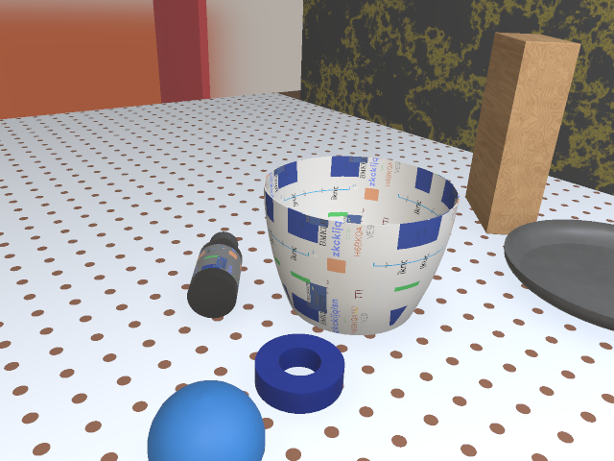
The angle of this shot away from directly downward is 65 degrees.
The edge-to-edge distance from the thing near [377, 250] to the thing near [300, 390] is 27 millimetres.
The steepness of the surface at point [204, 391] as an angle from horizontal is 8 degrees.
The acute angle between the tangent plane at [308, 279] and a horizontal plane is 78 degrees.
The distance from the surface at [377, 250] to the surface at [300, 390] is 115 millimetres.
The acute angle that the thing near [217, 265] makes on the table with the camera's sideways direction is 88 degrees.
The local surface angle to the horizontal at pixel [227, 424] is 36 degrees.
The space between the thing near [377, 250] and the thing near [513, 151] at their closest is 155 millimetres.
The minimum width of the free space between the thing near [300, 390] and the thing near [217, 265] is 63 millimetres.
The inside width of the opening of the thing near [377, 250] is 167 millimetres.
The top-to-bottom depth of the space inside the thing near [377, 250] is 112 millimetres.
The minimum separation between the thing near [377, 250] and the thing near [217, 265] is 36 millimetres.
